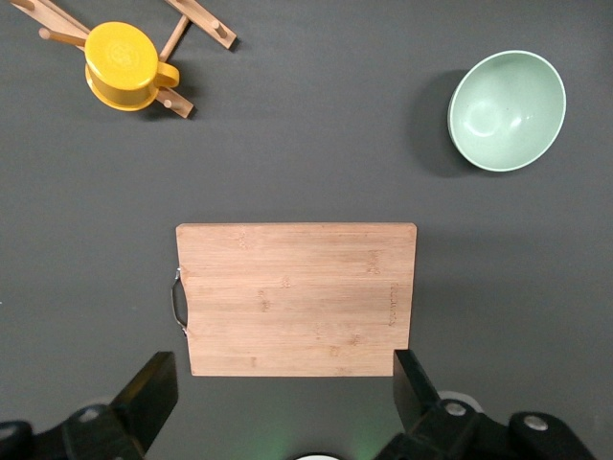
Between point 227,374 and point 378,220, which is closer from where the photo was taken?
point 378,220

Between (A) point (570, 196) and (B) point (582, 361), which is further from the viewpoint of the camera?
(B) point (582, 361)

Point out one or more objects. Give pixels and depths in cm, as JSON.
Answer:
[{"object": "mint-green bowl", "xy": [507, 109], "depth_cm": 46.5}, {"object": "wooden cutting board", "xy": [298, 298], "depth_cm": 53.5}, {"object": "yellow cup", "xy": [124, 64], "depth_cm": 36.8}]

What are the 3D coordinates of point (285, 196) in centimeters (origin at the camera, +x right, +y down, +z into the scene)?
(-3.2, -5.1, 50.7)

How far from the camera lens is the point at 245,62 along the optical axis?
46.3 cm

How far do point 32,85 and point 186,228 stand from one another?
26.3 cm

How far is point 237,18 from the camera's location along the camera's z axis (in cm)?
45.1

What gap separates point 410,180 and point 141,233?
380 millimetres

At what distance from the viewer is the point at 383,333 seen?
0.549m

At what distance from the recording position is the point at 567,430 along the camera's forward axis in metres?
0.097

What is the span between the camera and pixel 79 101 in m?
0.475

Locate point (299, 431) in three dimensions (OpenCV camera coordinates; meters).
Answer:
(-0.017, 0.324, 0.606)

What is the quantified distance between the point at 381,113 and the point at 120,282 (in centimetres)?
43.8

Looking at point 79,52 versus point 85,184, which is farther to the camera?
point 85,184

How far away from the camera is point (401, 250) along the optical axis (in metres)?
0.515

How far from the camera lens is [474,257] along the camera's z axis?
52.9 cm

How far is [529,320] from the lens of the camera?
0.555 metres

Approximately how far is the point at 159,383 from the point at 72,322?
0.527 m
